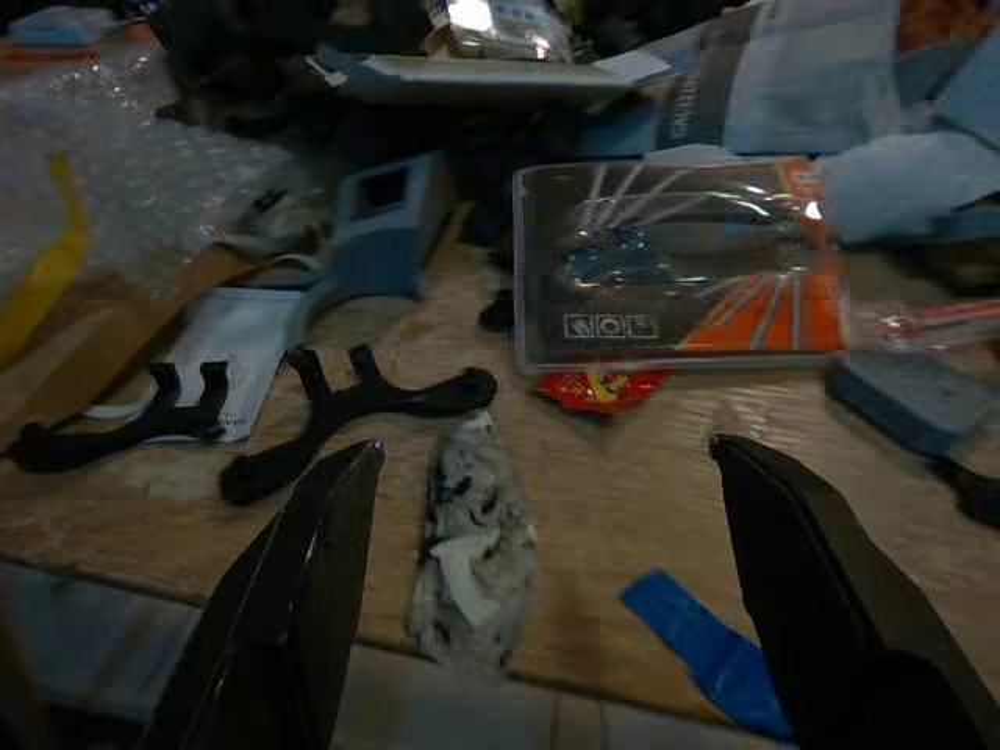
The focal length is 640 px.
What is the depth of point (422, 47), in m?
0.331
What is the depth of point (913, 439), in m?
0.192
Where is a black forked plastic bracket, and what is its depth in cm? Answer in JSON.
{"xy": [338, 405], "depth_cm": 21.2}
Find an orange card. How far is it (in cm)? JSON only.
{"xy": [678, 264], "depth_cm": 24.1}
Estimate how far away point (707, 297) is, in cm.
23.4
